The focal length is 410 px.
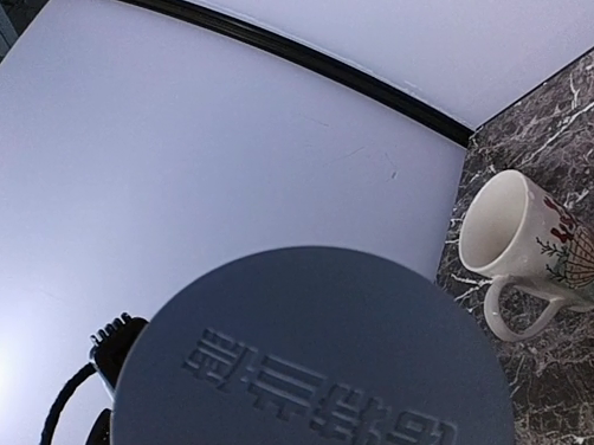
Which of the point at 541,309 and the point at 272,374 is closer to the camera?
the point at 272,374

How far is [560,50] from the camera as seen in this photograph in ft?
1.586

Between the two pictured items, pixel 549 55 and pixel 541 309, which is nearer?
pixel 541 309

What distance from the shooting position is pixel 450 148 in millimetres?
783

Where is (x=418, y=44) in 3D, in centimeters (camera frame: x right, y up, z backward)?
(20.2, 30.2, -62.0)

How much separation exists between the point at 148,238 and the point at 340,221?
1.056 ft

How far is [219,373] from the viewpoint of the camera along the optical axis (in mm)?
68

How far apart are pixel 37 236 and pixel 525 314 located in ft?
2.353

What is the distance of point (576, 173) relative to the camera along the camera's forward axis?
15.54 inches

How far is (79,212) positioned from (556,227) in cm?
65.2

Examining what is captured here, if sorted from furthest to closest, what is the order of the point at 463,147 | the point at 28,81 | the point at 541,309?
1. the point at 463,147
2. the point at 28,81
3. the point at 541,309

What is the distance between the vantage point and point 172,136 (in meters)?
0.667

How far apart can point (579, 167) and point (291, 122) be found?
1.591ft

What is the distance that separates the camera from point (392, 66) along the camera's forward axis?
2.306 ft

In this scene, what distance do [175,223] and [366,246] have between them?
323mm

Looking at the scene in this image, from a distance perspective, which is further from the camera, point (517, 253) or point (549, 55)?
point (549, 55)

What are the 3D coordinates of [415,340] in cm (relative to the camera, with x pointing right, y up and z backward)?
(2.3, -2.2, -7.3)

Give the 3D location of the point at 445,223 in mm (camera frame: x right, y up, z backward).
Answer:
(283, 1, -740)

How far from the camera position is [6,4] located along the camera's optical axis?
2281 mm

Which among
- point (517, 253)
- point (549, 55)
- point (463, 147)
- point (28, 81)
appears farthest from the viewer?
point (463, 147)

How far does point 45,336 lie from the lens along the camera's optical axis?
0.547 m

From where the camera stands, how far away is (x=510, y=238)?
32.9cm

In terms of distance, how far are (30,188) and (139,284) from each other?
0.263 meters
